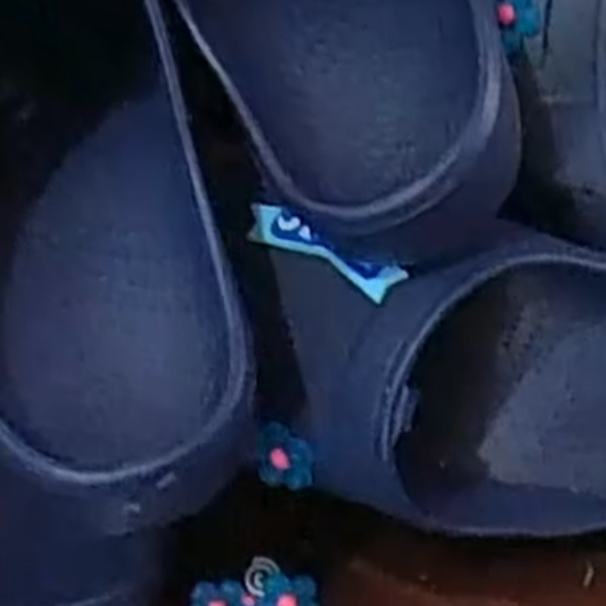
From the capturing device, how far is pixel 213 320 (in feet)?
1.165

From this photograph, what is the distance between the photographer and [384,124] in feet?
1.219

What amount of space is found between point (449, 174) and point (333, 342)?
0.249ft

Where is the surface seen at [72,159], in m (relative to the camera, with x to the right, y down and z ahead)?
(-0.081, -0.050, 0.424)

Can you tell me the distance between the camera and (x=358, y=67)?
38.2 centimetres

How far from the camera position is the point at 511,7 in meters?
0.424

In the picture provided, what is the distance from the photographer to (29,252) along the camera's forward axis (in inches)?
16.07

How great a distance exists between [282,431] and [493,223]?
0.335ft

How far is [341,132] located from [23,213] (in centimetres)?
12.0

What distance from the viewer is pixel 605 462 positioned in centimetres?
41.9

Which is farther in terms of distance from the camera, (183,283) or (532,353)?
(532,353)

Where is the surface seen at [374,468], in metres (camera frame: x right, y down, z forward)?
(0.023, 0.054, 0.373)

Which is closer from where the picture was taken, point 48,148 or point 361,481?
point 361,481

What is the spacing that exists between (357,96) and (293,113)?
0.84 inches

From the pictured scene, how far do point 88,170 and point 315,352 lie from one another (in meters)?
0.105

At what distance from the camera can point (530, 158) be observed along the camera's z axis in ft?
1.389

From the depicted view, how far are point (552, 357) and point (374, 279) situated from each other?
8.8 centimetres

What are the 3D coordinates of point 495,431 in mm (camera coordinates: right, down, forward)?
(73, 49, 428)

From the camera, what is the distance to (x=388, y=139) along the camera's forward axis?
37.0cm

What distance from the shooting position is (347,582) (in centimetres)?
43.5
